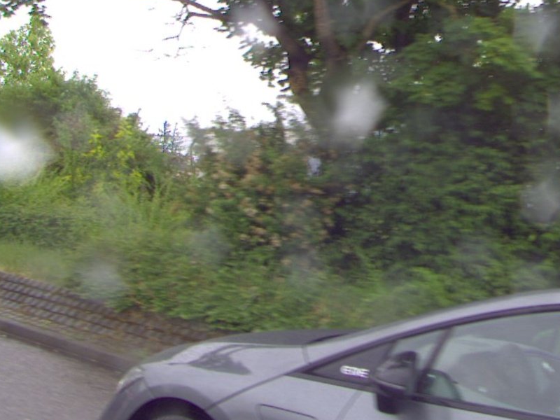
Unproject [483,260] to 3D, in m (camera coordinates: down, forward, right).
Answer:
(0.47, 6.58, 2.00)

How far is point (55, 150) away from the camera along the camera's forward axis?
56.3 ft

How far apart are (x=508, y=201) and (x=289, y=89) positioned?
3.89 m

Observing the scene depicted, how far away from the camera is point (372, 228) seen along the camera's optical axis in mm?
7966

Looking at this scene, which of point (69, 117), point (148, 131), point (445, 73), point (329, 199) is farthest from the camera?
point (148, 131)

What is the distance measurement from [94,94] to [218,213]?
42.9ft

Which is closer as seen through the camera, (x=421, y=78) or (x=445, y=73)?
(x=445, y=73)

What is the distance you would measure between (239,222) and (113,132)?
1091 cm

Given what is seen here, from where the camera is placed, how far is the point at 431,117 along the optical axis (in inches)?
275

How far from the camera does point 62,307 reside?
815 centimetres

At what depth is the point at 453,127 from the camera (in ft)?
23.7

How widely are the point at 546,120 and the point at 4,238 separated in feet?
31.1

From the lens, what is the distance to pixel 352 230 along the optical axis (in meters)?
8.33

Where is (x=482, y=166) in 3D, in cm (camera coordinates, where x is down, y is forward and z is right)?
(-44, 686, 207)

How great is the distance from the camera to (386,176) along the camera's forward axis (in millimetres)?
7314

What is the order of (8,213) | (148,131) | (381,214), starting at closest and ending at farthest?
(381,214) < (8,213) < (148,131)

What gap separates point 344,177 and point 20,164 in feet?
28.6

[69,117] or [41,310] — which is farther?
[69,117]

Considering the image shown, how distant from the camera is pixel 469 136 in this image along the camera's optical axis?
714cm

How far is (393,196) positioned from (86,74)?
14794mm

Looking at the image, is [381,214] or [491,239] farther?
[381,214]

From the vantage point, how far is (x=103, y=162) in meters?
15.1

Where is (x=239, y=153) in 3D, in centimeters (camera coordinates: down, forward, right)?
(-62, 806, -43)
